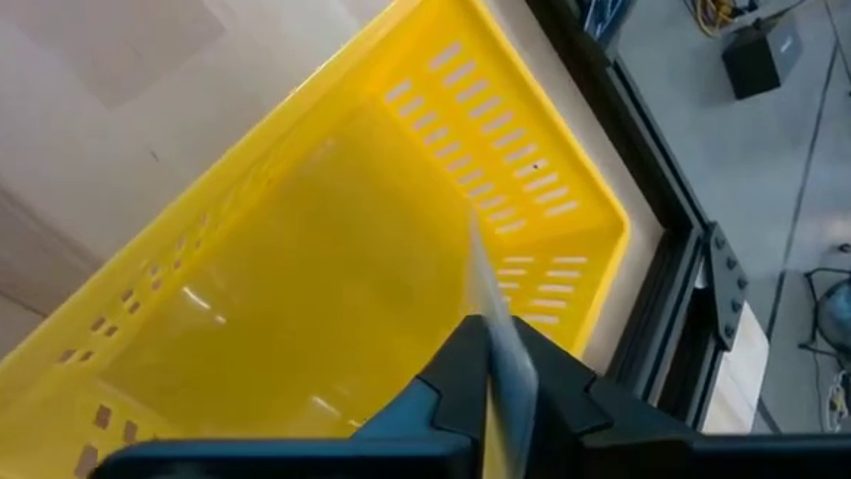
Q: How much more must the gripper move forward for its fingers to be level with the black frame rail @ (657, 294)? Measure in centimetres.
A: Roughly 15.6 centimetres ahead of the tips.
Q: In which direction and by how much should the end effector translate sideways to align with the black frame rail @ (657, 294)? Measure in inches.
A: Something like 4.1 inches right.
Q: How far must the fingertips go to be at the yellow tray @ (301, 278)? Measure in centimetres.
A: The yellow tray @ (301, 278) is 7.8 centimetres away.
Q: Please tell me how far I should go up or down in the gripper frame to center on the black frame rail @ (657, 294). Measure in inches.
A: It's 2.3 inches down.
